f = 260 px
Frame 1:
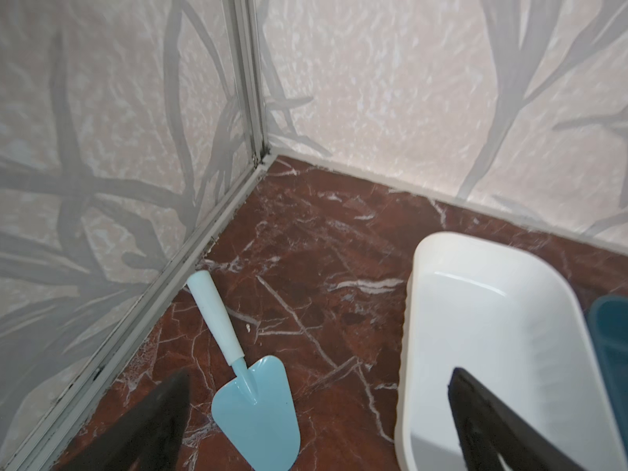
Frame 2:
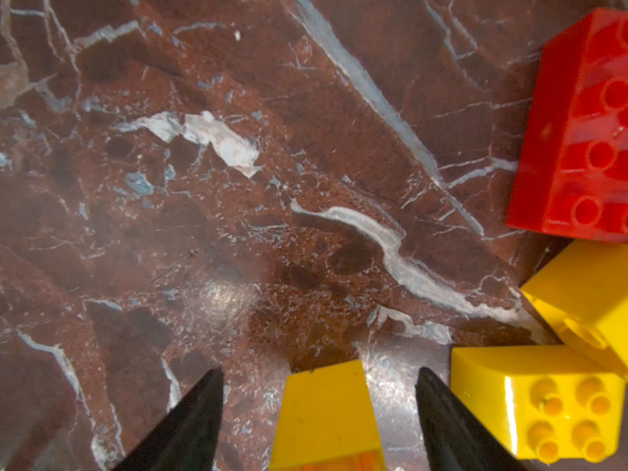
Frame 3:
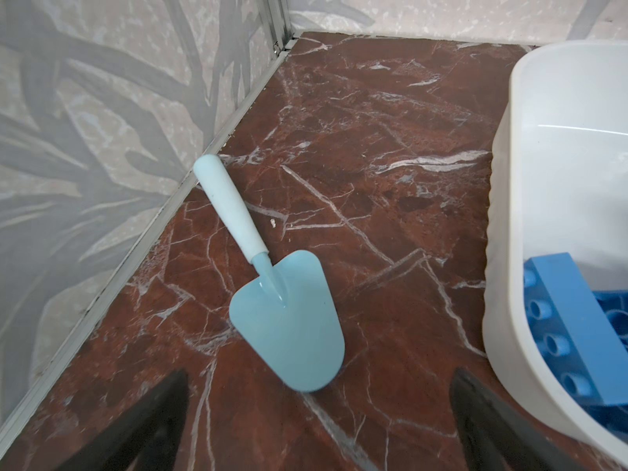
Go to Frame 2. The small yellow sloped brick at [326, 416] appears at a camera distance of 8.6 cm.
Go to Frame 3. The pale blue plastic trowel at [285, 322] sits 18.2 cm from the camera.
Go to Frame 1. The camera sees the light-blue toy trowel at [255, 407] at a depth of 25.2 cm.
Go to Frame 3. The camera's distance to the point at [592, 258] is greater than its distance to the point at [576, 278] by 4.3 cm.
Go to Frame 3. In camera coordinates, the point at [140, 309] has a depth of 21.3 cm.
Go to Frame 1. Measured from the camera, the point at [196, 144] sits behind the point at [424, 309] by 7.3 cm.
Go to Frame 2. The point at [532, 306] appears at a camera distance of 10.8 cm.
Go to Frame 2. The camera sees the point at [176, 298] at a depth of 11.2 cm.
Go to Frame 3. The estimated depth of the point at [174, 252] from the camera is 23.4 cm.
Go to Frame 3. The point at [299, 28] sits 42.0 cm from the camera.
